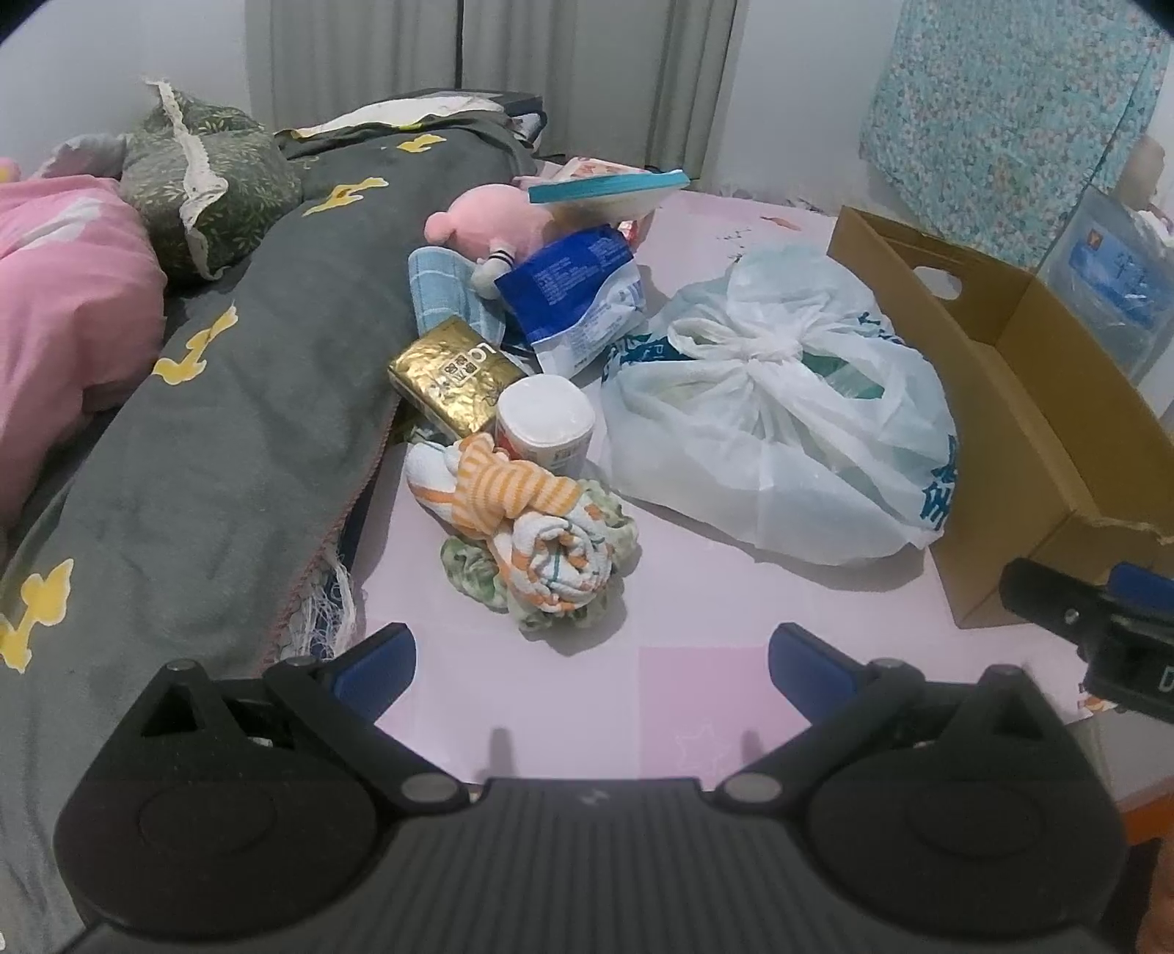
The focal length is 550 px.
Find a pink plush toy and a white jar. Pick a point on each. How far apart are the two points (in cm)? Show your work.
Pink plush toy: pixel (485, 224), depth ≈ 36.2 cm
White jar: pixel (547, 426), depth ≈ 26.9 cm
Offset across the image ≈ 17.4 cm
Depth offset = 36.2 - 26.9 = 9.3 cm
Distance = √(offset across the image² + depth offset²) = √(17.4² + 9.3²) = 19.7 cm
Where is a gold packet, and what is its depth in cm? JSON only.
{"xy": [459, 375], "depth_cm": 29.6}
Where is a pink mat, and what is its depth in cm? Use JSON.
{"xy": [661, 698], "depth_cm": 24.5}
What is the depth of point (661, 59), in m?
1.73
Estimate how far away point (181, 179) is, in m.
0.31
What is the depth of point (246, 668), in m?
0.18
